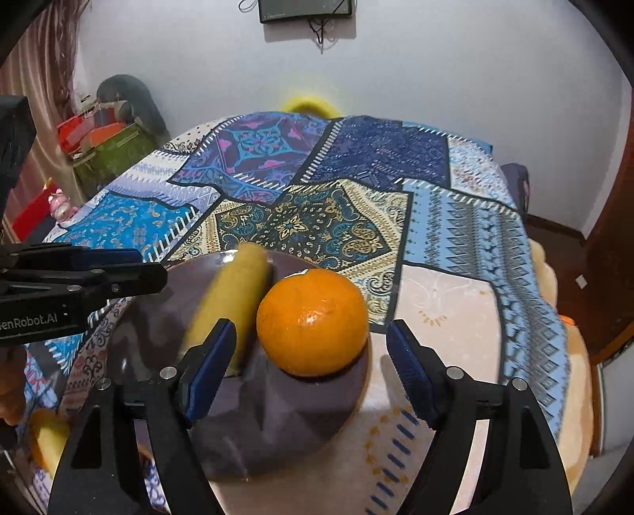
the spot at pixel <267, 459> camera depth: 9.4 cm
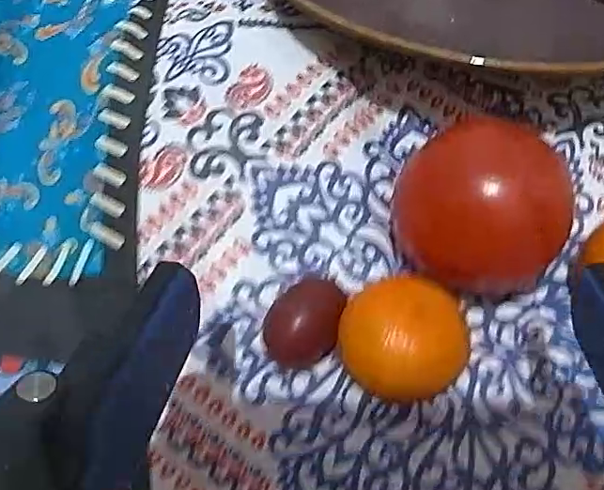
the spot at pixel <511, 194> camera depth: 13.4 cm
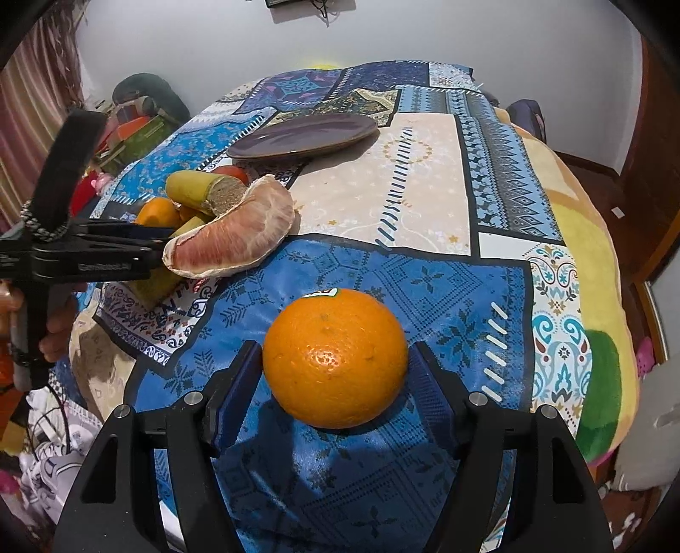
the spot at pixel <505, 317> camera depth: 13.1 cm
